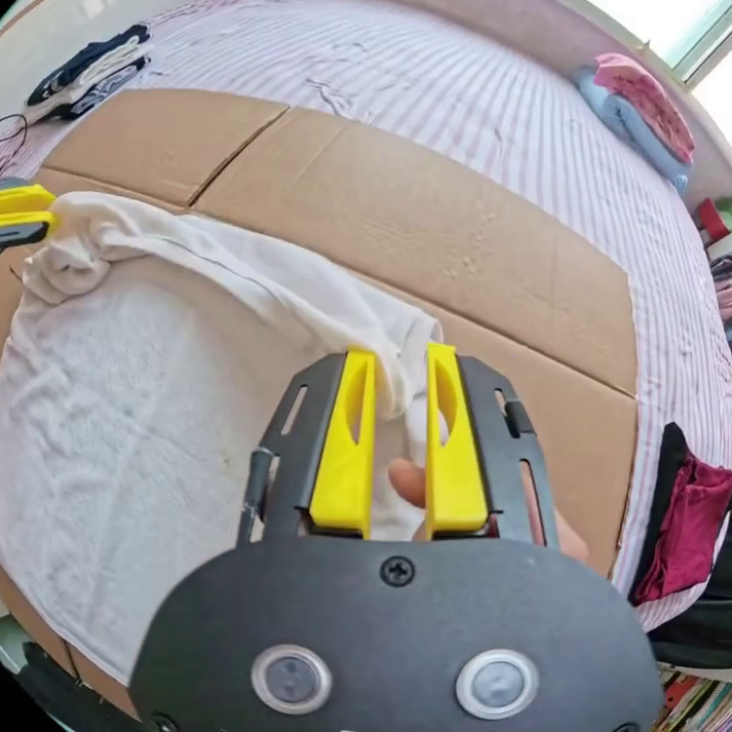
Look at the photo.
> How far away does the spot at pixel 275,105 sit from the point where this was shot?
337 mm
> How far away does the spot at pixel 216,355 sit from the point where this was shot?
243 mm
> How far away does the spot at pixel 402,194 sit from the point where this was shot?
325 mm
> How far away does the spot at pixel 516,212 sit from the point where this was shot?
354 mm
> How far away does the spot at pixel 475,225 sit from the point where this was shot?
332 mm
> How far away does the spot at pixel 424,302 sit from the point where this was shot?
294 mm
